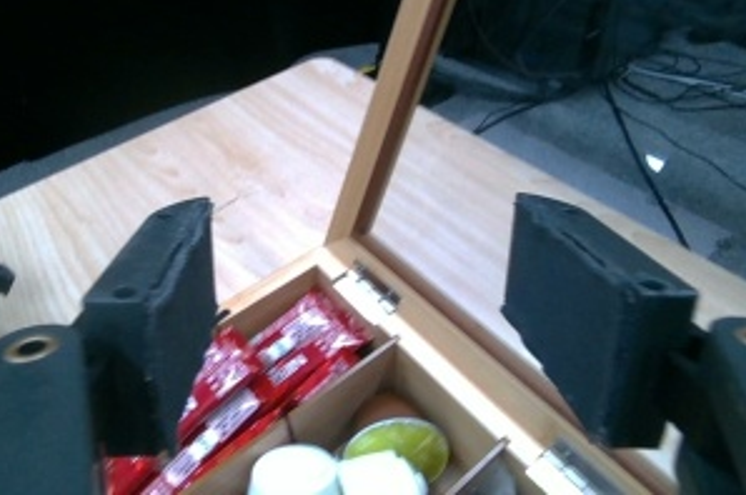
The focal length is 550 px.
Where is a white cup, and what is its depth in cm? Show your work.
Position in the image: (294, 471)
Opposite edges: (251, 470), (336, 470)
Span in the image = 336 - 251 = 85 px
Physical span: about 3.8 cm
Distance from the camera = focal length * physical span / span in the image = 550 * 3.8 / 85 = 24.6 cm
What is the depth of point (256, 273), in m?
0.417
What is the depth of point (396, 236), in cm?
30.6
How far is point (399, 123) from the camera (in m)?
0.286
